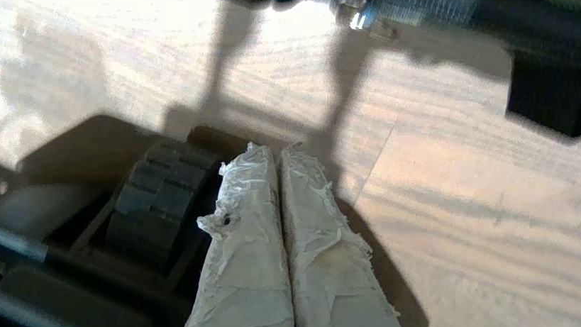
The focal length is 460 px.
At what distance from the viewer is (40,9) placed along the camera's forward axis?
1.287ft

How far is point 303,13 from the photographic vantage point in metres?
0.337

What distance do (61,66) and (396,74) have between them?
308 millimetres

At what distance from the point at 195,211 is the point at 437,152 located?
19.4cm

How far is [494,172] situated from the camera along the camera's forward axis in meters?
0.372

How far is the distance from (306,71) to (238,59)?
0.057 metres

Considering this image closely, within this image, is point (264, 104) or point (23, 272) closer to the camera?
point (23, 272)

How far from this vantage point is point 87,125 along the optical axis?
0.461 meters

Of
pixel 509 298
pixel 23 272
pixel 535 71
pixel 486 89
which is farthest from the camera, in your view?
pixel 509 298

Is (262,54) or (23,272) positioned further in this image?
(262,54)

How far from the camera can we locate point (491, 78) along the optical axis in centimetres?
33.0

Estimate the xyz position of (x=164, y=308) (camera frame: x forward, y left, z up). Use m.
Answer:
(0.272, 0.078, -0.090)

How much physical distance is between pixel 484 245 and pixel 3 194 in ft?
1.926

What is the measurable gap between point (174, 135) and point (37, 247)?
0.184 m

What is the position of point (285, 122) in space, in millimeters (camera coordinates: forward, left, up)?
(395, 6, 34)

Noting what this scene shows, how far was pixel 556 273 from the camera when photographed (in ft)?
1.357

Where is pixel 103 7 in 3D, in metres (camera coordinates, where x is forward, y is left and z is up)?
(0.375, 0.156, 0.131)

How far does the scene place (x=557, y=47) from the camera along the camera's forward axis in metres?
0.149

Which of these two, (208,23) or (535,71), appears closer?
(535,71)

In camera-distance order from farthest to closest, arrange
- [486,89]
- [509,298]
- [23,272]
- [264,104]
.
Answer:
1. [509,298]
2. [264,104]
3. [486,89]
4. [23,272]

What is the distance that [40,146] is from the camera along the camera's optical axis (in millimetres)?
502

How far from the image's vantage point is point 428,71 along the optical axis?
33.9 centimetres

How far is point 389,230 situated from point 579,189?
0.148m
